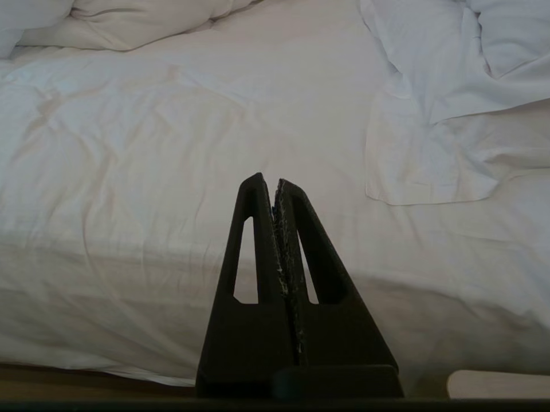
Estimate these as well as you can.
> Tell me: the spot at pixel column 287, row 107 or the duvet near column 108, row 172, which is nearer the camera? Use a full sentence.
When the spot at pixel column 287, row 107 and the duvet near column 108, row 172 are compared by distance to the camera, the closer is the duvet near column 108, row 172.
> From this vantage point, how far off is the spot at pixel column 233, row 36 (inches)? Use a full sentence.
From the viewpoint of this photo, the spot at pixel column 233, row 36 is 28.5 in away.
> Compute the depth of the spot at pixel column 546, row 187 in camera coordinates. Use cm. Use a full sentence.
The spot at pixel column 546, row 187 is at a depth of 37.3 cm.
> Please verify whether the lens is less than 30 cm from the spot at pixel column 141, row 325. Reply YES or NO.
NO.
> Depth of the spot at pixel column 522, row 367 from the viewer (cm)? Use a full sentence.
The spot at pixel column 522, row 367 has a depth from the camera of 37.4 cm.
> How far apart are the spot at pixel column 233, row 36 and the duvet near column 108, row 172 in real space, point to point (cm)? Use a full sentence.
The distance from the spot at pixel column 233, row 36 to the duvet near column 108, row 172 is 44.9 cm.
